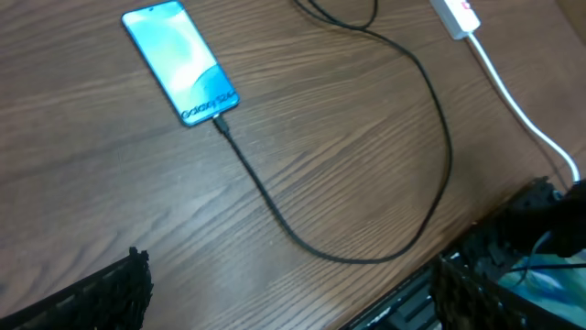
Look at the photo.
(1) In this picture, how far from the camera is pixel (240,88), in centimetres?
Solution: 38.1
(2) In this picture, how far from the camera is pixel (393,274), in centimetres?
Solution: 38.4
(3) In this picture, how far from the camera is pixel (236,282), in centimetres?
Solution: 32.1
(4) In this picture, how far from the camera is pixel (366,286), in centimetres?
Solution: 36.7
